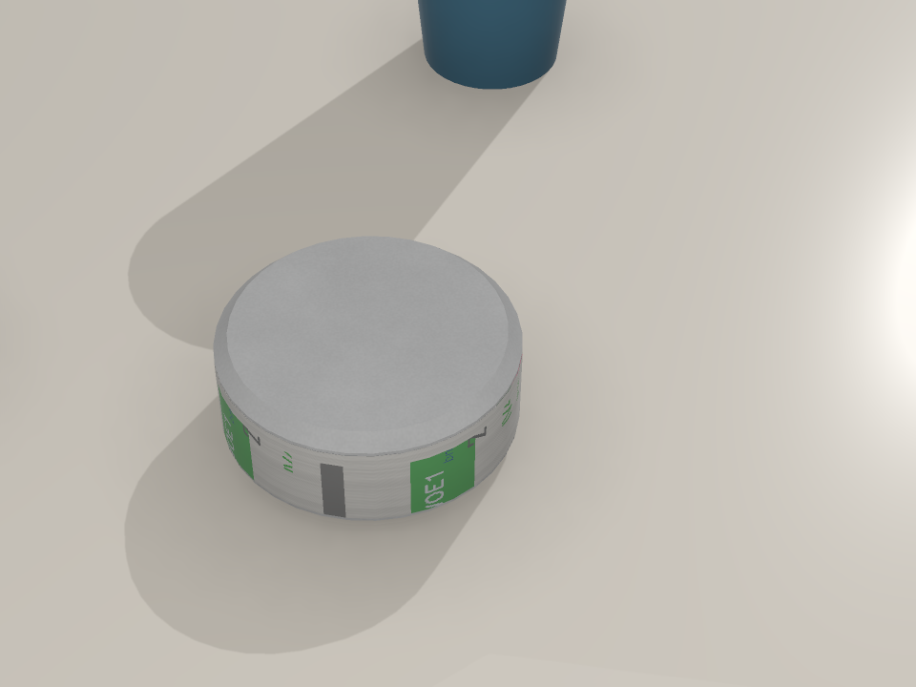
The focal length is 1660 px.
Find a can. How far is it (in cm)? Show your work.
Position in the image: (368, 377)
Opposite edges: (216, 378), (520, 378)
Size in the image = 520 − 216 = 304 px
True size ≈ 8.2 cm
Distance = focal length × true size / size in the image = 1660 × 8.2 / 304 = 44.8 cm
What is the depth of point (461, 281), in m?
0.469
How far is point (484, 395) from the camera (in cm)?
43.9
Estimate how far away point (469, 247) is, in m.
0.533
